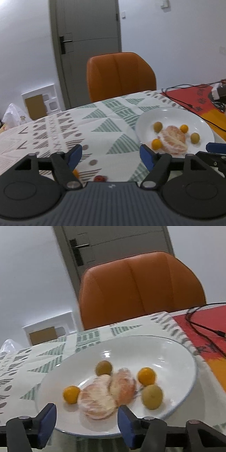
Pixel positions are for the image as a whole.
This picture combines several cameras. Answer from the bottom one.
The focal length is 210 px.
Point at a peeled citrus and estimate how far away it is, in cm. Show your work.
Pixel: (105, 394)
Opposite edges: (77, 402), (111, 395)
Span in pixels = sqrt((111 - 77)^2 + (402 - 395)^2) = 35 px
True span: about 4.1 cm
Depth = focal length * true span / span in pixels = 210 * 4.1 / 35 = 24.6 cm
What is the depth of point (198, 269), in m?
1.16
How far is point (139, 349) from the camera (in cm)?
31.4
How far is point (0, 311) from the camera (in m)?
1.77
